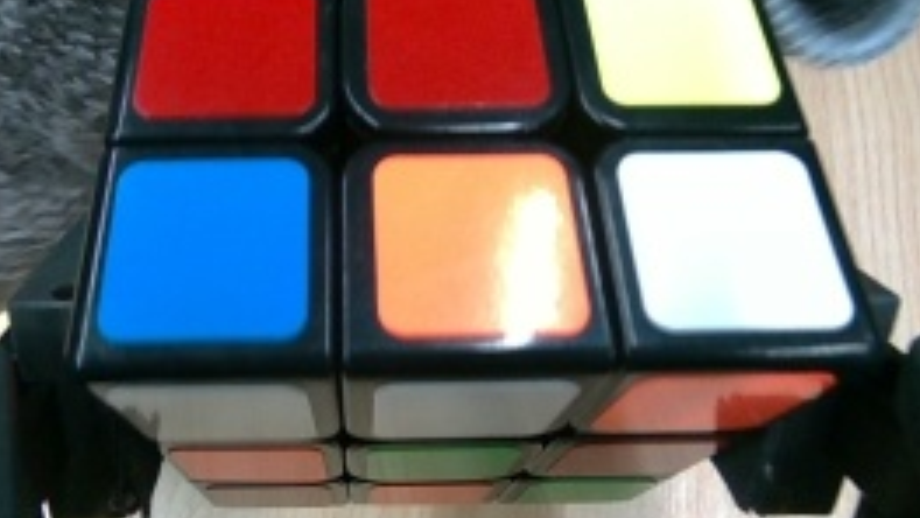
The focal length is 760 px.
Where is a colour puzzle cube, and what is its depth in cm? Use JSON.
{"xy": [473, 274], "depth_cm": 6.6}
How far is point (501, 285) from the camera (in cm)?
6.5
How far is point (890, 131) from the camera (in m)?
0.172
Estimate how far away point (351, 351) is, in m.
0.063
